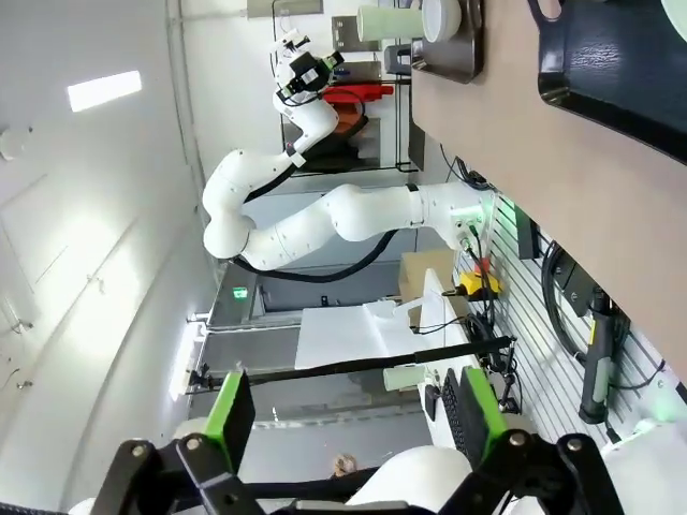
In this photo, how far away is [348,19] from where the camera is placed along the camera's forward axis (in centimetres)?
348.5

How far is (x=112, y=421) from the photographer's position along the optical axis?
1995 mm

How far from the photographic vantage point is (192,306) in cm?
359.0

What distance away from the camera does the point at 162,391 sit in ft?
8.990

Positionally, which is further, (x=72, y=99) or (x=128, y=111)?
(x=128, y=111)

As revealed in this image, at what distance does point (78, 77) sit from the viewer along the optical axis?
1885 millimetres

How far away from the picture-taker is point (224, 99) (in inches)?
152.03

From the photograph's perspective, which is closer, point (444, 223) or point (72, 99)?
point (444, 223)

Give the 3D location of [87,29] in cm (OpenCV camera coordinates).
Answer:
(-181.5, -164.5, 189.3)

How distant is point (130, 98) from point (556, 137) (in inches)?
126.30

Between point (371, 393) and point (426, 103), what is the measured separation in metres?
2.688

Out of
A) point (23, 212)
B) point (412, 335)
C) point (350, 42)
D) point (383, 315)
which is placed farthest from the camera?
point (350, 42)

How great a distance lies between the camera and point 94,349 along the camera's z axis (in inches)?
76.43

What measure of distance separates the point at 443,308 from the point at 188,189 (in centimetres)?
336.9

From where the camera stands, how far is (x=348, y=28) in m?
3.540

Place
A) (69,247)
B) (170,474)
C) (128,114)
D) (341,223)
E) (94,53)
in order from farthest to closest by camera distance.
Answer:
(128,114) → (94,53) → (69,247) → (341,223) → (170,474)

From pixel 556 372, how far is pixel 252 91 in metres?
4.081

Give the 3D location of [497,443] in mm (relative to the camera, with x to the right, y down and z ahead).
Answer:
(40, 48, 92)

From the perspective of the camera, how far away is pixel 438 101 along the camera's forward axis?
808 mm

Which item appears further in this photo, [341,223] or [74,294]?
[74,294]

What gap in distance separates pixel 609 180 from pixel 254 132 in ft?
13.970

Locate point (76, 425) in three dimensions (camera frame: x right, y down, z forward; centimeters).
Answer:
(-147.6, 86.3, 161.9)

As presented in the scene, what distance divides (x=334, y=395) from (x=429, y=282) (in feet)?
6.896
